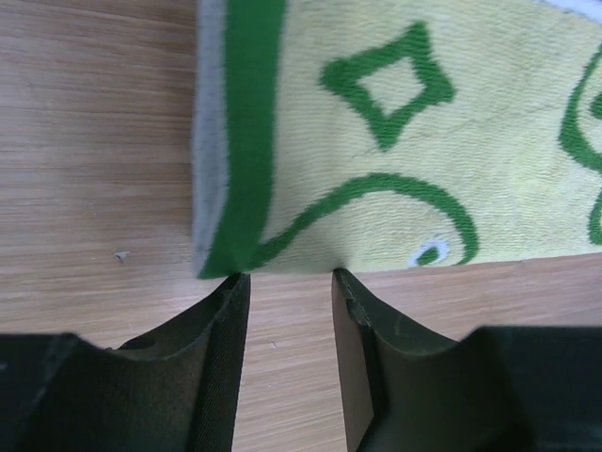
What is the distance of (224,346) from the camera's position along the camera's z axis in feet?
0.296

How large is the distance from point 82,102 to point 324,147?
68 mm

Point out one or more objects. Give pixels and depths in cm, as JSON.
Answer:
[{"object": "green towel", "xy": [395, 169], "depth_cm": 13.2}]

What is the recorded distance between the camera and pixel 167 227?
125 millimetres

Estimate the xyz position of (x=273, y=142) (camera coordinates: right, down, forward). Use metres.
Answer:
(-0.009, -0.026, 0.111)

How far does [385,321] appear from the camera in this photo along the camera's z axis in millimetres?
88

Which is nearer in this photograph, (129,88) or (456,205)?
(129,88)

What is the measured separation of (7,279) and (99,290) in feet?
0.090

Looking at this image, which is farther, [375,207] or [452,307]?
[452,307]

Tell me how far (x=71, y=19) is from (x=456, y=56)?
103 millimetres

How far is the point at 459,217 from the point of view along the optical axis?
157 millimetres

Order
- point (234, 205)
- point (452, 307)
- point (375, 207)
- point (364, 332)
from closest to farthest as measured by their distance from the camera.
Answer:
point (364, 332)
point (234, 205)
point (375, 207)
point (452, 307)

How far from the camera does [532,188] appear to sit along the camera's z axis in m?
0.161

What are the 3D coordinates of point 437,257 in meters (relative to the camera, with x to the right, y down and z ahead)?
(0.063, 0.014, 0.171)

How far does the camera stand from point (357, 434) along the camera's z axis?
9.0cm

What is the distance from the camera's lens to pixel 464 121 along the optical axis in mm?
128

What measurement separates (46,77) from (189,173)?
4.2 cm

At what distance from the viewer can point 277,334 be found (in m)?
0.188
